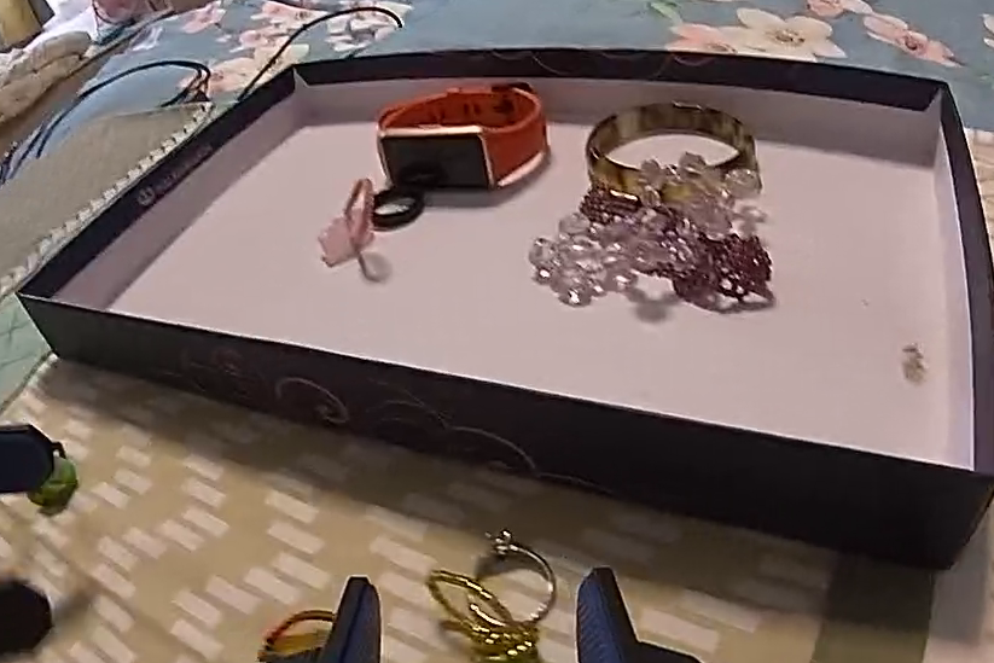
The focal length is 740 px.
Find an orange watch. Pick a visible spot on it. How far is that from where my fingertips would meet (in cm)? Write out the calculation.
Where the fingertips would meet: pixel (477, 621), depth ≈ 12.9 cm
Orange watch: pixel (470, 138), depth ≈ 24.4 cm
Forward = object depth − fingertip depth = 24.4 − 12.9 = 11.5 cm
Right of the fingertips ≈ -0.1 cm
Down from the fingertips ≈ -13.2 cm
Total distance = √(forward² + right² + down²) = √(11.5² + (-0.1)² + (-13.2)²) = 17.5 cm
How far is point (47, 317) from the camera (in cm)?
22.8
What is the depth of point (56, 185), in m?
0.39
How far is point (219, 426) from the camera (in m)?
0.21
